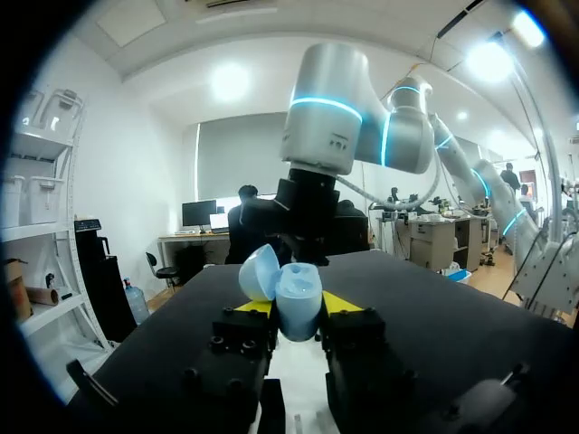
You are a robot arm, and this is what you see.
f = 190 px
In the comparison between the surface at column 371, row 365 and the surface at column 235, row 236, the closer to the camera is the surface at column 371, row 365.
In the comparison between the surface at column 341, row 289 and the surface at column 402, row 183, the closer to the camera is the surface at column 341, row 289.
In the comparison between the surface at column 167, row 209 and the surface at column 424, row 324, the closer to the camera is the surface at column 424, row 324.
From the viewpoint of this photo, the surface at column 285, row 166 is 2.68 metres away.
